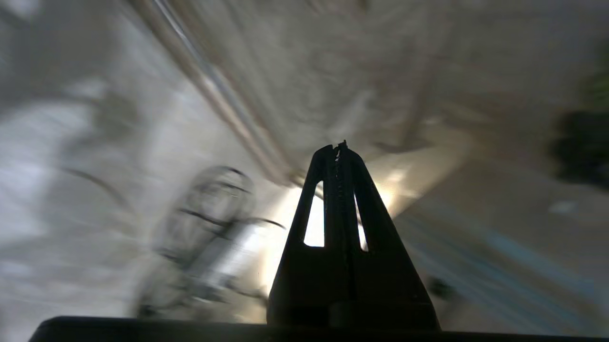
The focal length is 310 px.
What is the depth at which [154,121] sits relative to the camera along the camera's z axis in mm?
485

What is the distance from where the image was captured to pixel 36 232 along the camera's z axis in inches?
16.73

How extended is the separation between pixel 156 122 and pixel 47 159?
14.9 centimetres

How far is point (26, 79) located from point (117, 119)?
110mm

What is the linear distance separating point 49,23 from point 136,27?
0.09 metres

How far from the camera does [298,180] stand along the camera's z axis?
2.589 ft

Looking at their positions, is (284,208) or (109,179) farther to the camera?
(284,208)

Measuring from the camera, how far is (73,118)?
1.302ft

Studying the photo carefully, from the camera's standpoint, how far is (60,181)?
421 millimetres

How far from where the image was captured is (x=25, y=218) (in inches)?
16.02

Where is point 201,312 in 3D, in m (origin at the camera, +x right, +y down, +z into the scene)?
(-0.252, 0.349, 0.743)

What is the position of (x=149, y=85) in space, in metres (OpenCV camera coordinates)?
(-0.230, -0.126, 0.450)

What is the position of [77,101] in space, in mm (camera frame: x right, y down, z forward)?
(-293, -89, 392)

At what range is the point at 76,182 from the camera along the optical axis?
43.7 centimetres

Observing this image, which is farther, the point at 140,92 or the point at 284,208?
the point at 284,208

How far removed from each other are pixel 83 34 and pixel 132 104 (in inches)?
4.24

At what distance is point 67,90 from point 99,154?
0.10 meters

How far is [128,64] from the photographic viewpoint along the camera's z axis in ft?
1.36

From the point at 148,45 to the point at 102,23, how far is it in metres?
0.06

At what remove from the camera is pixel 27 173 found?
0.39 meters

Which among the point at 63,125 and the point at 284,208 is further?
the point at 284,208
